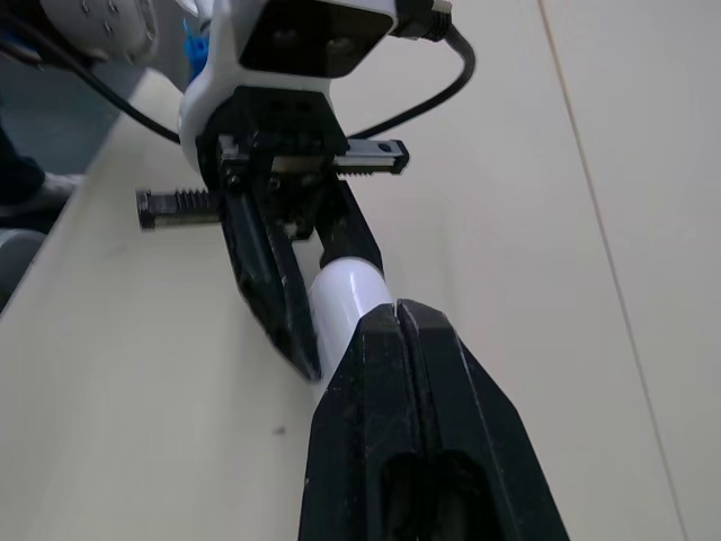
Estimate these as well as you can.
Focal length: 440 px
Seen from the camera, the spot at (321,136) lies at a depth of 15.2 cm.
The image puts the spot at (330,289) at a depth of 14.1 cm.
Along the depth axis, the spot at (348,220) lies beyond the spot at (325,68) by 2.3 cm.
